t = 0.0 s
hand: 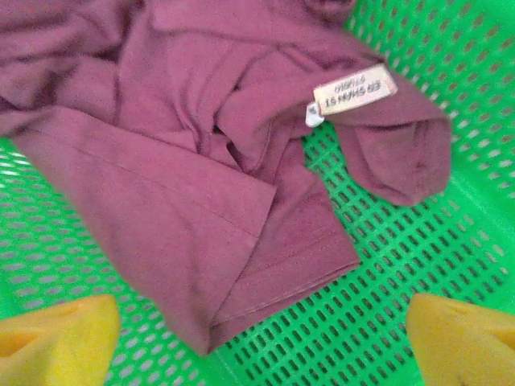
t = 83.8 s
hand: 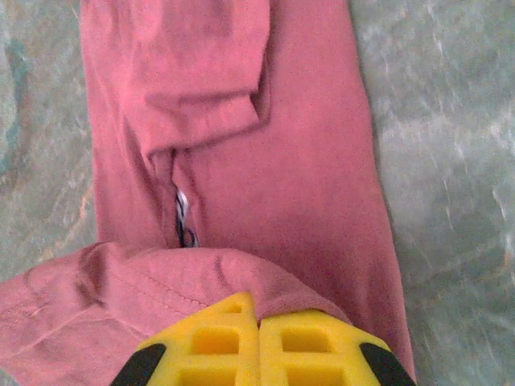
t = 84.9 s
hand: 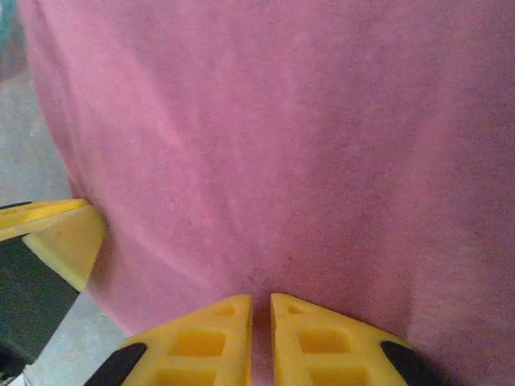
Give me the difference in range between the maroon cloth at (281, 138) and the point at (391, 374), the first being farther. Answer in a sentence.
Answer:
How much farther the maroon cloth at (281, 138) is than the point at (391, 374) from the camera: 2.6 cm.
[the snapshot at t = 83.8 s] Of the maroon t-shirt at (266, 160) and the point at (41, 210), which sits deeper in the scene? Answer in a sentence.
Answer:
Comparing the point at (41, 210) and the maroon t-shirt at (266, 160), the more distant object is the point at (41, 210).
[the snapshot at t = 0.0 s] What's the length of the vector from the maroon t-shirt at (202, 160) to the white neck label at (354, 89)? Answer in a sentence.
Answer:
The estimated distance from the white neck label at (354, 89) to the maroon t-shirt at (202, 160) is 9.6 cm.
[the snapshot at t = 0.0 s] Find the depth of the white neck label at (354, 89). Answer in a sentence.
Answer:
From where the picture was taken, the white neck label at (354, 89) is about 16.3 cm away.
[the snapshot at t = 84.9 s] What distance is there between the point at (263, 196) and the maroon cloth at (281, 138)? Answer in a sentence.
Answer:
Measured in 3D, the distance from the point at (263, 196) to the maroon cloth at (281, 138) is 1.7 cm.
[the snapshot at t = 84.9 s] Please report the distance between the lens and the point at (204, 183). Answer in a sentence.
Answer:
From where the picture was taken, the point at (204, 183) is about 11.3 cm away.
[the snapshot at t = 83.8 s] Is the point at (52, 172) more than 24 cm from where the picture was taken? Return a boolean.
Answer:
true
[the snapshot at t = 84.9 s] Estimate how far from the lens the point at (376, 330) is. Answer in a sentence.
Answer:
The point at (376, 330) lies at roughly 6.8 cm from the camera.
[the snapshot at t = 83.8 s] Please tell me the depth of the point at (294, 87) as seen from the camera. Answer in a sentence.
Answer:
Measured from the camera, the point at (294, 87) is 16.4 cm away.
